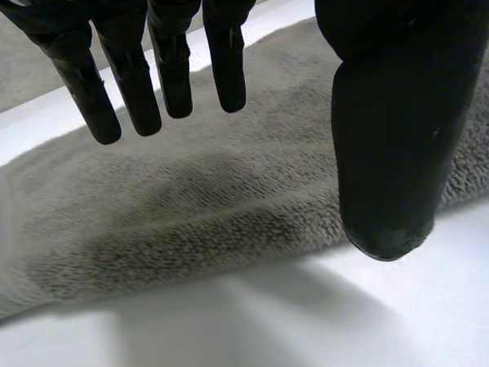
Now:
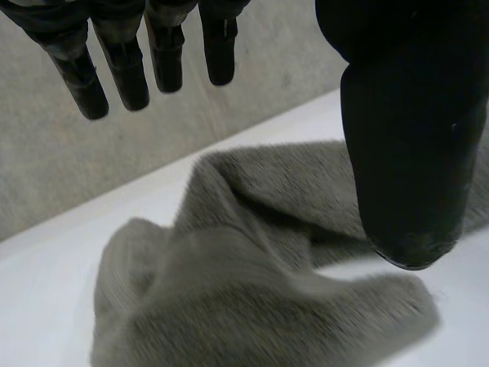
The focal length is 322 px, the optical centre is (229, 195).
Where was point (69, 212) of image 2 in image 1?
out of view
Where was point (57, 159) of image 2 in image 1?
out of view
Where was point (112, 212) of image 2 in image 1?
out of view
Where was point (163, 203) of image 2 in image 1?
[13, 141]
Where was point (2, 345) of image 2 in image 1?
out of view
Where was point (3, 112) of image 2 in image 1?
out of view
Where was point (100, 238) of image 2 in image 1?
out of view
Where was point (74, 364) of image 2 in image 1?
out of view
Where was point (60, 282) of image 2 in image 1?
out of view
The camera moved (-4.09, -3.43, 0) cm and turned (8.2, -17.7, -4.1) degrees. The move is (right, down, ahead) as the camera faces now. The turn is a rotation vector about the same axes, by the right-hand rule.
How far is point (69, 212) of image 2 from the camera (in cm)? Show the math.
Same point in image 1: out of view, so can't triangulate
Depth ≈ 69.1 cm
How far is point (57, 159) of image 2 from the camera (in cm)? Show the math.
Same point in image 1: out of view, so can't triangulate
Depth ≈ 67.7 cm
